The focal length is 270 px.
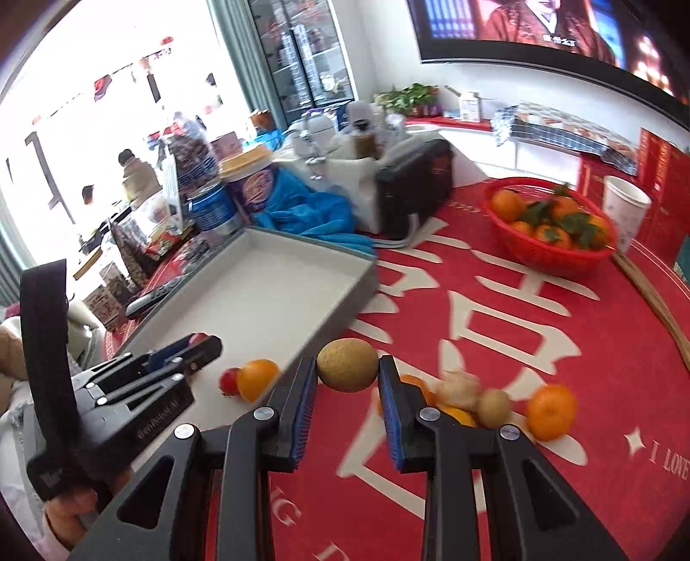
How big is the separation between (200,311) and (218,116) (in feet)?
10.83

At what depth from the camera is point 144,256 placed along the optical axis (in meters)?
0.43

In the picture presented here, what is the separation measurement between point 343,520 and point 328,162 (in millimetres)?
330

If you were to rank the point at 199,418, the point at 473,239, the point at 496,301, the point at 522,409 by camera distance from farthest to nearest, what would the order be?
the point at 473,239 > the point at 496,301 > the point at 199,418 > the point at 522,409

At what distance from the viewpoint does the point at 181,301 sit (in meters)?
0.29

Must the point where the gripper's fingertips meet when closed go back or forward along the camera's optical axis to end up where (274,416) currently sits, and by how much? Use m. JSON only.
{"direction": "back", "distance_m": 0.054}

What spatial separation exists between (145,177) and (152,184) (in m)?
0.09

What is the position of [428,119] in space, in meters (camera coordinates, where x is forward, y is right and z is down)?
(1.408, 0.529, -1.151)

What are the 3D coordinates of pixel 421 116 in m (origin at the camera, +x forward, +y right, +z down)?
(1.493, 0.516, -1.242)

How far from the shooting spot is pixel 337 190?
0.30m

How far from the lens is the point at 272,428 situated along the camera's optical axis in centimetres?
7.2

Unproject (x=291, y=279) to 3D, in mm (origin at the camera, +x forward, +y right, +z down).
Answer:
(289, -62, -17)

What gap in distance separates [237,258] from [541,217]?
0.37 meters

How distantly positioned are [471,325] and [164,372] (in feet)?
0.75

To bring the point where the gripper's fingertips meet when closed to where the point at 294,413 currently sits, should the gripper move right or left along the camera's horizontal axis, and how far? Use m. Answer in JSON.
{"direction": "left", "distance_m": 0.018}

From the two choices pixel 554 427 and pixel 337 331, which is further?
pixel 337 331

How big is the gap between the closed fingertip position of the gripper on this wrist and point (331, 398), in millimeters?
72

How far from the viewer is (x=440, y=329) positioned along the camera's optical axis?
208mm

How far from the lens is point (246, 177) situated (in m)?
0.30

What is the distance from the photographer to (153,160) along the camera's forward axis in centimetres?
39.3

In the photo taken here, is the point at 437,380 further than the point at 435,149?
No

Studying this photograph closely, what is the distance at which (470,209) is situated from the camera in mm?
324

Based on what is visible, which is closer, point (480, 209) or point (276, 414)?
point (276, 414)

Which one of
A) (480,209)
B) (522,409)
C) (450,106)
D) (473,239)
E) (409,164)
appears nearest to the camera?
(522,409)

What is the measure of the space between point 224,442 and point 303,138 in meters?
0.30

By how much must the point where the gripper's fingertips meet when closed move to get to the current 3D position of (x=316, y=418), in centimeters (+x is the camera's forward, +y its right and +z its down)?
(4.9, -2.4, 5.3)

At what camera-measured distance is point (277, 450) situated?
0.07 metres
